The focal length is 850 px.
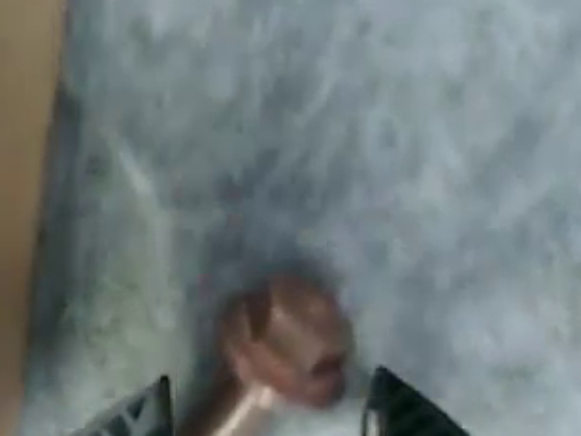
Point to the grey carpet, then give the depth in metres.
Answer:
(568, 140), 0.116 metres

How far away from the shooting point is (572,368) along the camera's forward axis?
0.127m

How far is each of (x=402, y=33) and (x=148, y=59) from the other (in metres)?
0.033

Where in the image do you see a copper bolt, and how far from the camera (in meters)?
(282, 346), 0.122 meters

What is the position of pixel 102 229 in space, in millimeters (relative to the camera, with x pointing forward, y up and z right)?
(122, -2, -27)

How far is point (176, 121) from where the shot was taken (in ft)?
0.380

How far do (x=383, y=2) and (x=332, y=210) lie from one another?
0.028 meters

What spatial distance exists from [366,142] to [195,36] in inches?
1.04

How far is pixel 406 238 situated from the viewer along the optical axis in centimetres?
12.1

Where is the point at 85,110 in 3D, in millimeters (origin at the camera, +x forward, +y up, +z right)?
(116, 14, -28)

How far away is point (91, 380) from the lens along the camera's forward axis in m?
0.131

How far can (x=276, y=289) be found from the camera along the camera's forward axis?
12.1cm

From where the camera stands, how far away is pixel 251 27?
0.111 m

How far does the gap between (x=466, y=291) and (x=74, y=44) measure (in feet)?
0.210

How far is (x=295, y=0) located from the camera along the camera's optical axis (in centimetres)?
11.1

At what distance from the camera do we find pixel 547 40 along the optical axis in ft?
0.368
